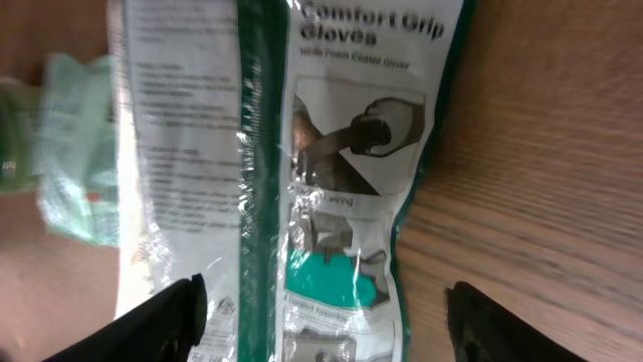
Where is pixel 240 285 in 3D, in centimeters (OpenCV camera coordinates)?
(-3.5, 4.7, 14.7)

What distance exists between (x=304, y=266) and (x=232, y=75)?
0.081 m

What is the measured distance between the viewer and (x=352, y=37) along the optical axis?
4.46 inches

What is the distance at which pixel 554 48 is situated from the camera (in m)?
0.115

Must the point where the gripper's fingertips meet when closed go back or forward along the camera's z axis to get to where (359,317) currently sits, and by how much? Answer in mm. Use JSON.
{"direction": "forward", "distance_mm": 33}

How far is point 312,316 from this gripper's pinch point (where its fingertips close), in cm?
4.6

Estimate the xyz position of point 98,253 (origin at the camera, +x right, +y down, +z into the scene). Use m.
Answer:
(-0.181, 0.061, 0.266)

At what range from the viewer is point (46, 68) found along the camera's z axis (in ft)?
0.868

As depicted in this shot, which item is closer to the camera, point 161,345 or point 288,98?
point 161,345

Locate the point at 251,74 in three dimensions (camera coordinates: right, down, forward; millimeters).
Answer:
(-25, -40, 124)

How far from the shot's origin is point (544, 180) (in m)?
0.121

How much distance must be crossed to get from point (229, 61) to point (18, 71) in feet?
0.931

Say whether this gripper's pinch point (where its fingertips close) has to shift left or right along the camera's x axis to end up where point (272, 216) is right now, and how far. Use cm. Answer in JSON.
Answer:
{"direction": "left", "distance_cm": 1.9}

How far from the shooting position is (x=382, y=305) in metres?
0.128

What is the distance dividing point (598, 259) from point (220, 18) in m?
0.165

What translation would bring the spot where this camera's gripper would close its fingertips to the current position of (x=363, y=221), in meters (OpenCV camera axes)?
(0.017, -0.019, 0.026)

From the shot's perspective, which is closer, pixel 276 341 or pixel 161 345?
pixel 161 345

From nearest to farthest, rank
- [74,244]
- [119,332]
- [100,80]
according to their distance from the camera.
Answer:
[119,332], [100,80], [74,244]

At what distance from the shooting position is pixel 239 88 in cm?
12.7

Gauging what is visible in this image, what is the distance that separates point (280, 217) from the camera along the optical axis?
0.132 metres

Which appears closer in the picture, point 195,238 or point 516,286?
point 516,286

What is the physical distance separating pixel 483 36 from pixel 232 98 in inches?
3.93

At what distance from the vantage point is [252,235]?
13.9 cm

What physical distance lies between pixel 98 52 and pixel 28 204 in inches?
7.25

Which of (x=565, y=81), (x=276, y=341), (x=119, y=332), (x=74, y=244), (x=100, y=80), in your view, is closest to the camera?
(x=119, y=332)

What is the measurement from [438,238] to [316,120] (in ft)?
0.243

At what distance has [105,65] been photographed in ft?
0.646
